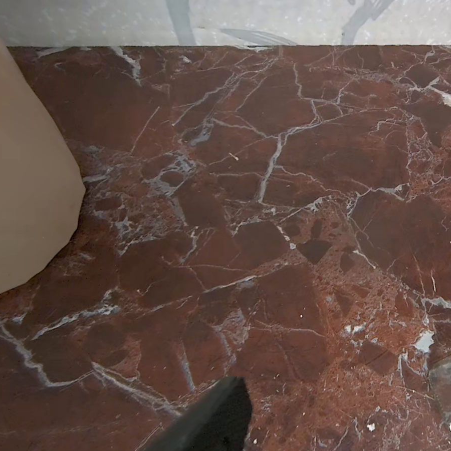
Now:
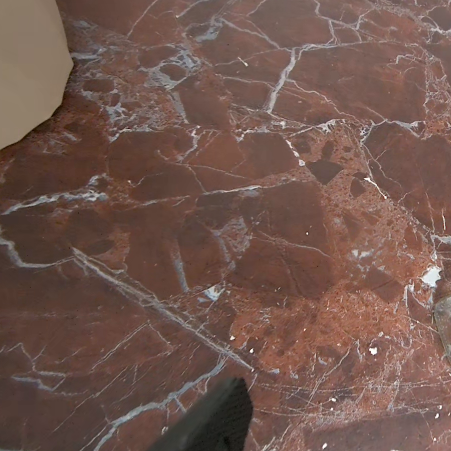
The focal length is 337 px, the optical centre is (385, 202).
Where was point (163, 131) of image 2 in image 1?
[166, 237]
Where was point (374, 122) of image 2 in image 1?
[359, 193]
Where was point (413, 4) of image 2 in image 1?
[390, 68]
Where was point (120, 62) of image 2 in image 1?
[125, 178]
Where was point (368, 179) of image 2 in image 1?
[356, 251]
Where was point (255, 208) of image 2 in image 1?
[251, 298]
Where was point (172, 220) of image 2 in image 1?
[177, 322]
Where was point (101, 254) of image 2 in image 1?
[117, 364]
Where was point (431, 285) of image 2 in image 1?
[424, 351]
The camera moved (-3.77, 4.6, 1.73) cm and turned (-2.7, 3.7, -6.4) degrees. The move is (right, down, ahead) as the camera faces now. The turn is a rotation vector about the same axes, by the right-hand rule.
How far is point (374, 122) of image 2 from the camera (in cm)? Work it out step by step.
Match in image 1: (359, 193)
Lens distortion: small, but non-square pixels can throw off triangulation
Estimated depth ≈ 34.3 cm
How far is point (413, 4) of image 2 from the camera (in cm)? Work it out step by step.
Match in image 1: (390, 68)
Lens distortion: small, but non-square pixels can throw off triangulation
Estimated depth ≈ 43.5 cm
